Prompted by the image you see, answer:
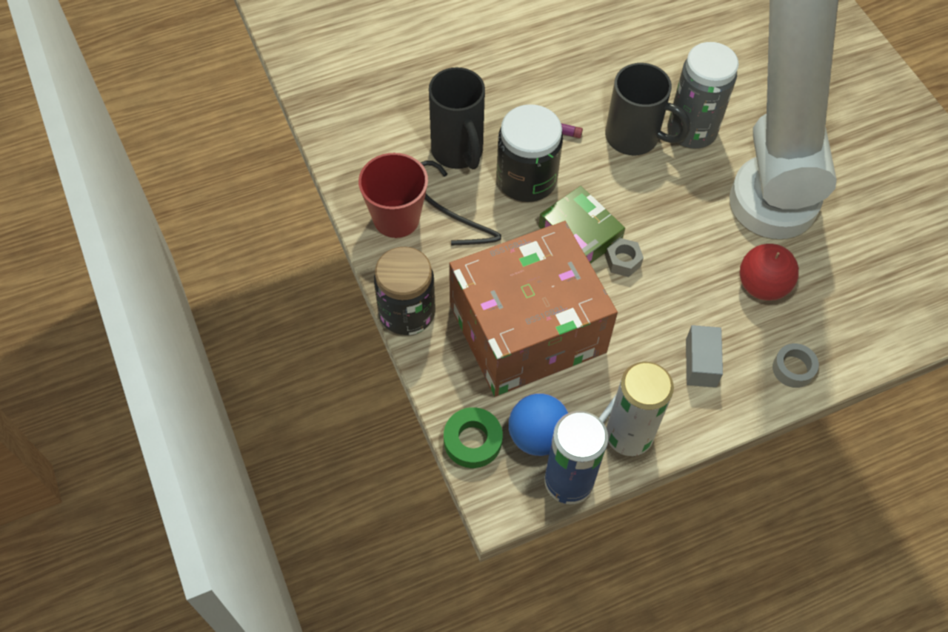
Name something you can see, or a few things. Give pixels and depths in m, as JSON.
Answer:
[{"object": "jar", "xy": [704, 92], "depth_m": 1.266}]

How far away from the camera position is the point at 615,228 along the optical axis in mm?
1268

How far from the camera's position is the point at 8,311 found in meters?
2.208

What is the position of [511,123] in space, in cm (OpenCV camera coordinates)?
(4.4, -22.8, 124.9)

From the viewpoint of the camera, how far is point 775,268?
1207 millimetres

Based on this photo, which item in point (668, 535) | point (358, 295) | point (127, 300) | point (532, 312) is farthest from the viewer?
point (358, 295)

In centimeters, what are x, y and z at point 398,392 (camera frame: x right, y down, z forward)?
(-15.3, 15.4, 212.9)

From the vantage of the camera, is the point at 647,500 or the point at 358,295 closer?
the point at 647,500

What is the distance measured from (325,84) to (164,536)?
99.6 centimetres

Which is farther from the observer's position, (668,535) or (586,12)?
(668,535)

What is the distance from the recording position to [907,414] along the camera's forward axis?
6.954ft

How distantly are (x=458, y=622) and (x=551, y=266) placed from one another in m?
0.972

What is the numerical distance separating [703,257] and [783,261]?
105 mm

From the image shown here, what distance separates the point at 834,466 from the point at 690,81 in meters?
1.077

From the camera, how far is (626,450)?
1142mm

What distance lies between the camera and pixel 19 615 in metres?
1.908

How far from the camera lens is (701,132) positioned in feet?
4.362

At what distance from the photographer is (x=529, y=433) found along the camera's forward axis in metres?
1.109
